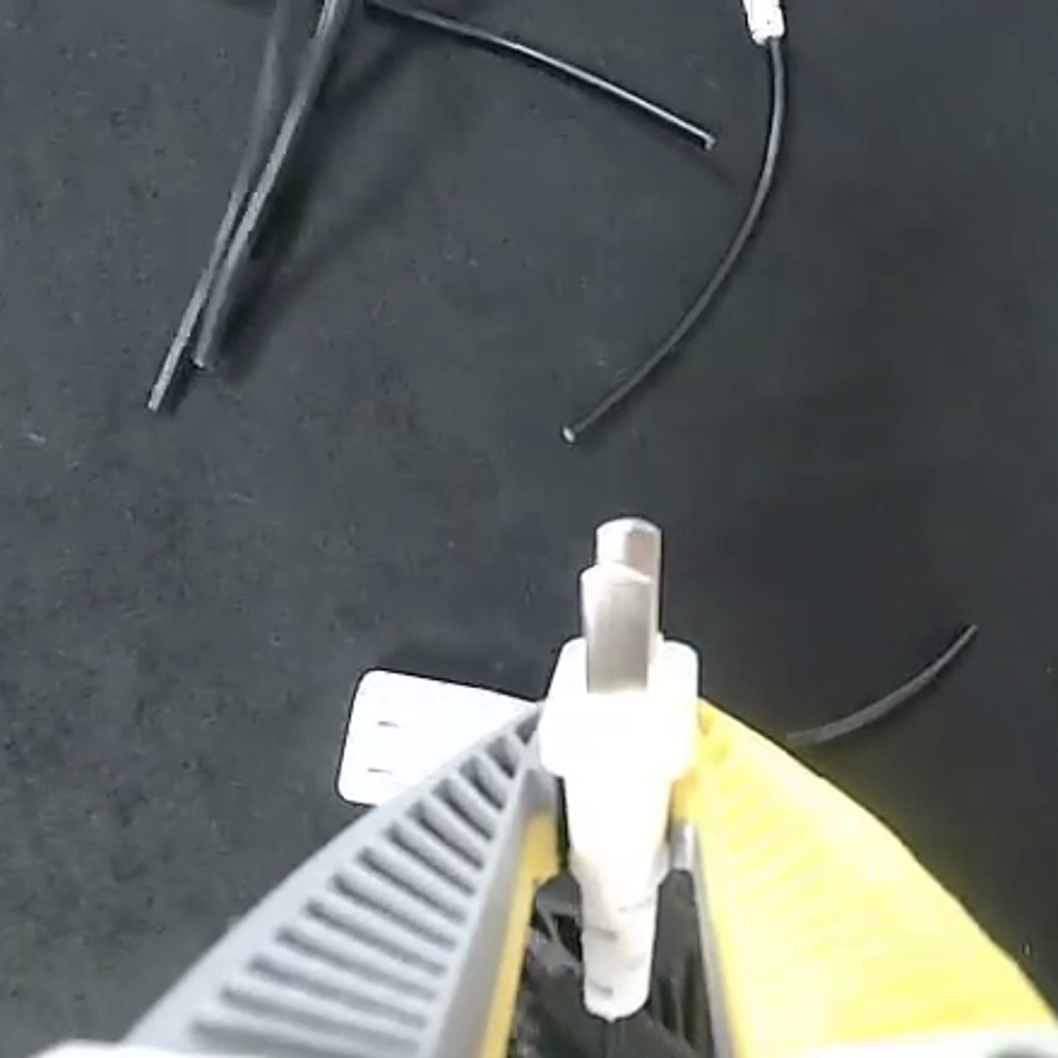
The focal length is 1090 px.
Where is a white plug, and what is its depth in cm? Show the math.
Location: (619, 710)
Edge pixels: (549, 770), (684, 770)
Size in the image = 684 - 549 = 135 px
Real size: about 1.5 cm
Depth = focal length * real size / size in the image = 1090 * 1.5 / 135 = 12.1 cm
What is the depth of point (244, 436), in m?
0.283
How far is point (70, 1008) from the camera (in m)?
0.274
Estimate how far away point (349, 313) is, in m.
0.288
